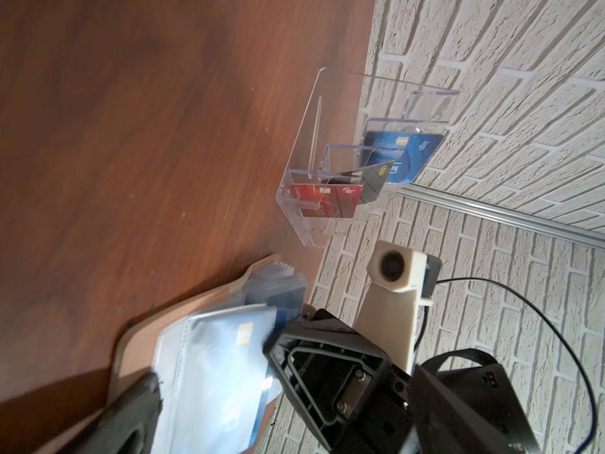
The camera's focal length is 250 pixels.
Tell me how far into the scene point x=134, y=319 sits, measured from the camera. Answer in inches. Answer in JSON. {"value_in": 3.0}
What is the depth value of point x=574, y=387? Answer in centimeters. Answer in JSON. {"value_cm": 71.4}
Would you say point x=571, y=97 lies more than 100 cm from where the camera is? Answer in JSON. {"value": false}
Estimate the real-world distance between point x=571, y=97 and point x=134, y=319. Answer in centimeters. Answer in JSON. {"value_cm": 66.0}
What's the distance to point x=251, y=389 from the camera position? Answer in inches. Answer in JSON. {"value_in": 6.0}
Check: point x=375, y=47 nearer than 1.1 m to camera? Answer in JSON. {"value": true}
